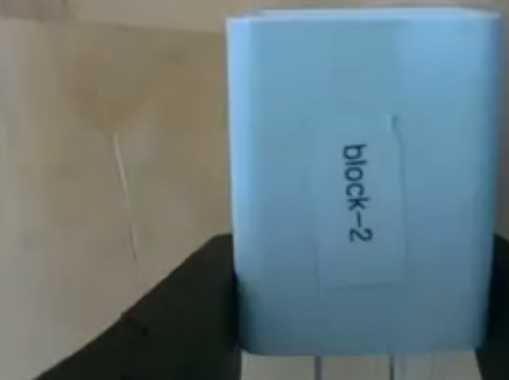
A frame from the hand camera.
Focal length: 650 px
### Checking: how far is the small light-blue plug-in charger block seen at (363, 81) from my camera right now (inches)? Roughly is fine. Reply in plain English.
From the lens, the small light-blue plug-in charger block seen at (363, 81) is about 3 in away.

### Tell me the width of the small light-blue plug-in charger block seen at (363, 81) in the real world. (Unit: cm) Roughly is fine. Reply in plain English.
To grasp the small light-blue plug-in charger block seen at (363, 81), the gripper must open about 3 cm.

